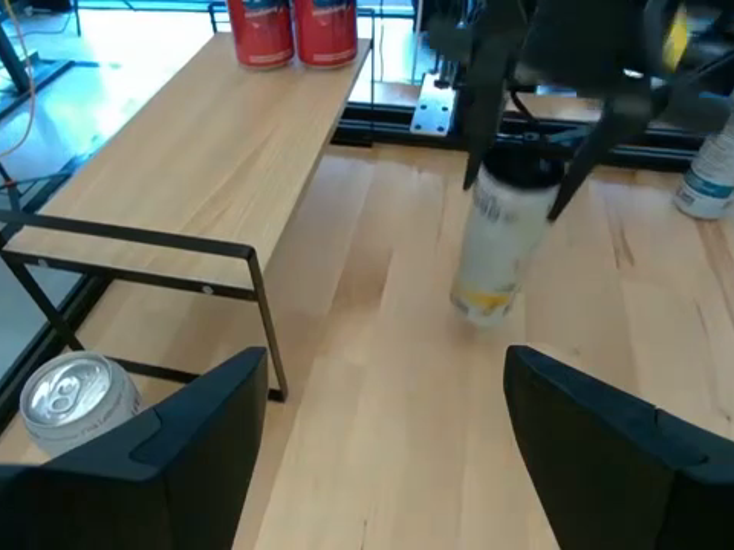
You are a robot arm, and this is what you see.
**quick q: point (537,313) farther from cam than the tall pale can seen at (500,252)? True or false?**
True

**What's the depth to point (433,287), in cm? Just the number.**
51.2

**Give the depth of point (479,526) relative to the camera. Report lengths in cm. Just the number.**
35.6

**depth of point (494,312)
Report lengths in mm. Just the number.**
424

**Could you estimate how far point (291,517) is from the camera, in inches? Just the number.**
14.1

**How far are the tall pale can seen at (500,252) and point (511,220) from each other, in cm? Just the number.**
3.1

